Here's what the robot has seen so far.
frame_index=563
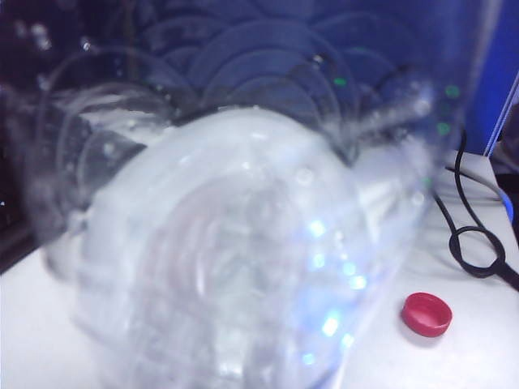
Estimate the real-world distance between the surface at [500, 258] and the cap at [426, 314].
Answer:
About 7.5 cm apart.
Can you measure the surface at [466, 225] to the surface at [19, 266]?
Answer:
approx 28.7 cm
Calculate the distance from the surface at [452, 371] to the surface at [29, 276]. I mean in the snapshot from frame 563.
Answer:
approx 21.8 cm
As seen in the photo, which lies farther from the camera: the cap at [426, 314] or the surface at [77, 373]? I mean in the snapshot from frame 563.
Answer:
The cap at [426, 314], by depth.
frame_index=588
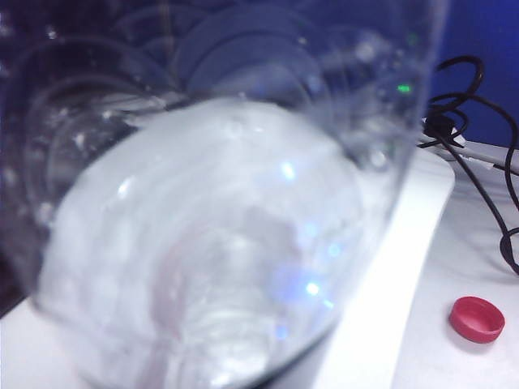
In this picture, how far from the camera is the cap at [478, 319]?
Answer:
About 19.7 cm.
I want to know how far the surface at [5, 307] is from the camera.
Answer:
Somewhere near 18.4 cm.
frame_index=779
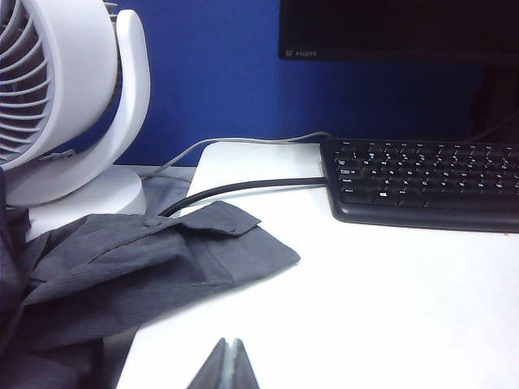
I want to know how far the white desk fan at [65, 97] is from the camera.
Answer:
Roughly 28.4 cm.
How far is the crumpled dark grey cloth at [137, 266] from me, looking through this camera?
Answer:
Close to 22.1 cm.
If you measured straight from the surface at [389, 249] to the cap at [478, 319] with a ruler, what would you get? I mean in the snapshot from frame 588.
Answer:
Close to 5.7 cm.
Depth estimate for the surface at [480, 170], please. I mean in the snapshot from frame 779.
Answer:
Looks like 40.3 cm.
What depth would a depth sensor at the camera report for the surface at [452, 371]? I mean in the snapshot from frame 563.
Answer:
I'd estimate 17.7 cm.
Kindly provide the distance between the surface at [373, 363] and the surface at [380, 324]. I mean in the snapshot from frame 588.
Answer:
I'd say 2.2 cm.
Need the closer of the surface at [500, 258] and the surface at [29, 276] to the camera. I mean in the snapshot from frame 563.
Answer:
Closer: the surface at [29, 276]
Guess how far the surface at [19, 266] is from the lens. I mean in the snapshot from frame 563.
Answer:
About 19.8 cm.
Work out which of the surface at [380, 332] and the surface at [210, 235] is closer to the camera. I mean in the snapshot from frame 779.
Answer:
The closer one is the surface at [380, 332].
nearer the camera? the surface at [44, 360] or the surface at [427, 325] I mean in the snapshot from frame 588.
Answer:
Looks like the surface at [44, 360].
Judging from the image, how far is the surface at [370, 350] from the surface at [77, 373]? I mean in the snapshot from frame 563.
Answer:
Roughly 13.4 cm in a straight line.
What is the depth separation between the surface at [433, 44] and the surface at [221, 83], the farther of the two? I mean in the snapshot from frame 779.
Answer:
15.1 cm behind.
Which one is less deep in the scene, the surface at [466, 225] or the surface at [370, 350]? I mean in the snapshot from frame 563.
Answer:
Closer: the surface at [370, 350]
